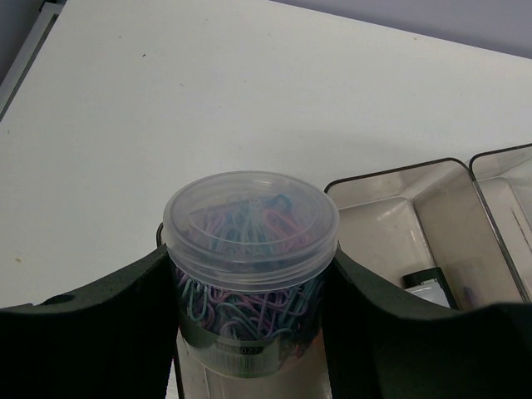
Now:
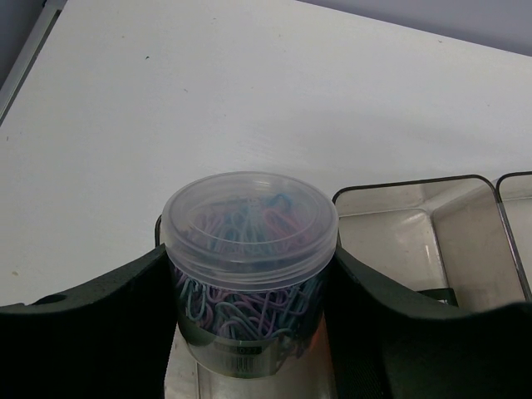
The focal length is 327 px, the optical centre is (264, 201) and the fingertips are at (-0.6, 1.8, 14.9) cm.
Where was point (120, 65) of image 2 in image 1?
[116, 63]
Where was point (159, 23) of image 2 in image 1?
[153, 24]
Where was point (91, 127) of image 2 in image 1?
[88, 122]
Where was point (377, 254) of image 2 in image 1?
[367, 243]
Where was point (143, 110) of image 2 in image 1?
[139, 105]
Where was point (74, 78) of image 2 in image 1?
[71, 76]
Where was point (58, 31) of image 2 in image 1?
[56, 31]
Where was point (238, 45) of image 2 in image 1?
[230, 43]
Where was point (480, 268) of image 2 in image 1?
[463, 245]
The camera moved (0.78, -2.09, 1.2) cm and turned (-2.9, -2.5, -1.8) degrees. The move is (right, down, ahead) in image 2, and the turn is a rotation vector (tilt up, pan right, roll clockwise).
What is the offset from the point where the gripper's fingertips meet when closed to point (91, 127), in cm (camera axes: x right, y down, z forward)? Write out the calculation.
Match in image 1: (88, 122)
Lens distortion: small
Without the rotation = (88, 122) rotated by (2.9, 2.5, 1.8) degrees = (106, 101)
Shift in y = 101 - 127 = -26 px
Pixels from centre = 101 - 201 = -100 px
Depth = (focal length × move down - pixels from centre × move ahead) / shift = (327 × (-2.09) - (-100) × 1.2) / (-26) = (-683.43 - (-120)) / (-26) = -563.43 / (-26) = 21.7 cm
Right of the camera = (x - centre x) × depth / focal length = (91 - 264) × 21.7 / 327 = -11.5 cm
Down from the camera = (y - centre y) × depth / focal length = (127 - 201) × 21.7 / 327 = -4.9 cm
Offset = (right, down, depth) - fingertips = (-11.5, -4.9, 21.7) - (-0.6, 1.8, 14.9) = (-10.9, -6.7, 6.8) cm
Is that point where the fingertips would close? no
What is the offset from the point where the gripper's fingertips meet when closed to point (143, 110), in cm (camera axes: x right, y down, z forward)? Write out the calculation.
Match in image 1: (139, 105)
Lens distortion: small
Without the rotation = (139, 105) rotated by (2.9, 2.5, 1.8) degrees = (157, 85)
Shift in y = 85 - 110 = -25 px
Pixels from centre = 85 - 201 = -116 px
Depth = (focal length × move down - pixels from centre × move ahead) / shift = (327 × (-2.09) - (-116) × 1.2) / (-25) = (-683.43 - (-139.2)) / (-25) = -544.23 / (-25) = 21.8 cm
Right of the camera ≈ -8.2 cm
Down from the camera ≈ -6.2 cm
Offset = (right, down, depth) - fingertips = (-8.2, -6.2, 21.8) - (-0.6, 1.8, 14.9) = (-7.6, -8.0, 6.9) cm
Is that point where the fingertips would close? no
